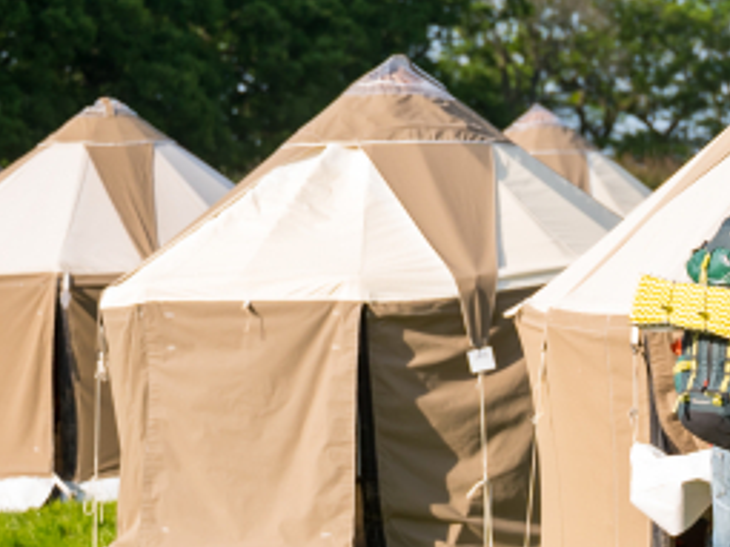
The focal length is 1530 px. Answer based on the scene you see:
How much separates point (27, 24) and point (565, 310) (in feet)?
75.3

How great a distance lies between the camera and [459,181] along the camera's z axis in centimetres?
978

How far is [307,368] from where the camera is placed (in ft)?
29.2

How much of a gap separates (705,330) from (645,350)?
115 centimetres

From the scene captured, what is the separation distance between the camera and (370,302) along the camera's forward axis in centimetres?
882

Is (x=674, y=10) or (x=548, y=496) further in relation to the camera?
(x=674, y=10)

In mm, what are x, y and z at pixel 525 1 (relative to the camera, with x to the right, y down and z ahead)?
(4617, -7861, 43962)

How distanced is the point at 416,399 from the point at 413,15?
2957 centimetres

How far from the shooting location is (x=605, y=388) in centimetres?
625

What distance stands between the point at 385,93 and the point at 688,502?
5.34 m

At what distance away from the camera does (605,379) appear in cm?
623

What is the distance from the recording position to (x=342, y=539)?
875 centimetres

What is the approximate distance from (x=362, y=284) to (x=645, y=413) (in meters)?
3.12

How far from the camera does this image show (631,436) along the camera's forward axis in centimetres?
616

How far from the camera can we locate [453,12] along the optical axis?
39.0 m

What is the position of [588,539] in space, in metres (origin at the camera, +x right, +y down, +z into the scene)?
(0.95, 1.13, 6.45)

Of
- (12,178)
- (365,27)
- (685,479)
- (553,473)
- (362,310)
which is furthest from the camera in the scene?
(365,27)

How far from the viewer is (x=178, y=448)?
9.20 meters

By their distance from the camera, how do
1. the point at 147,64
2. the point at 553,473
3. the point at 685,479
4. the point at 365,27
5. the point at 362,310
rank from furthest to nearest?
the point at 365,27
the point at 147,64
the point at 362,310
the point at 553,473
the point at 685,479

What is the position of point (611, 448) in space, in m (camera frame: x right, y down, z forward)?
(1.02, 0.72, 6.27)

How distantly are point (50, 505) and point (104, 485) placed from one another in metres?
0.43

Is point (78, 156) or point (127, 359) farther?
point (78, 156)

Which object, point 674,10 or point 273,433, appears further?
point 674,10
